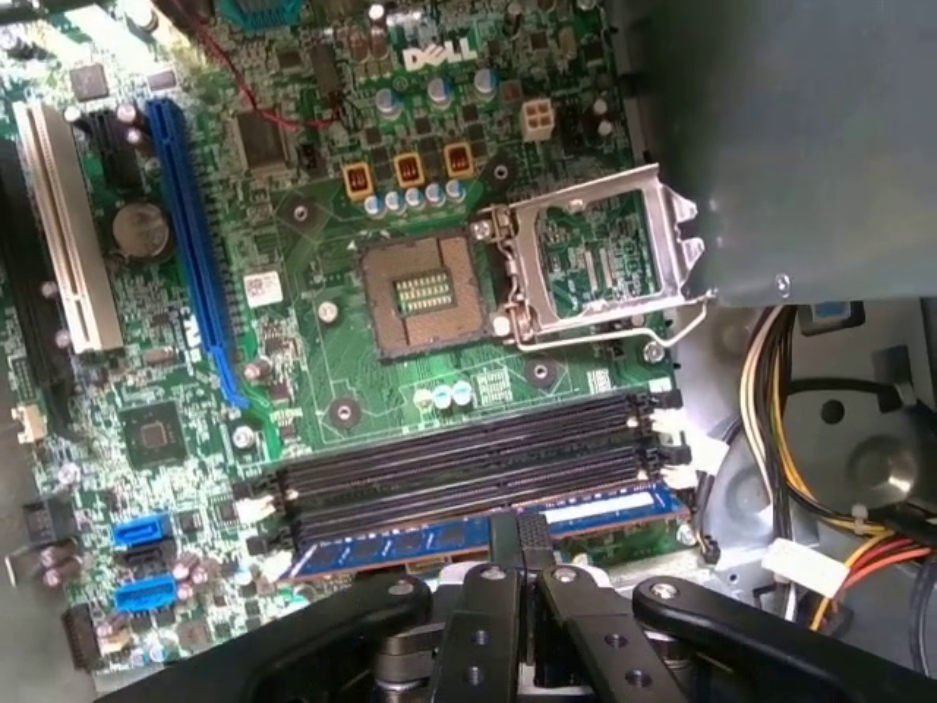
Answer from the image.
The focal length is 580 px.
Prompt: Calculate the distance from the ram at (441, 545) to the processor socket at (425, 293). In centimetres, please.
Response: ~8.9 cm

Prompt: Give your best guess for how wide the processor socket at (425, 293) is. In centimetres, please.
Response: ~4.0 cm

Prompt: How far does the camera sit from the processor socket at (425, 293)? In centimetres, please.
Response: ~21.5 cm

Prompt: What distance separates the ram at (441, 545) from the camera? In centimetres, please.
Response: ~19.2 cm

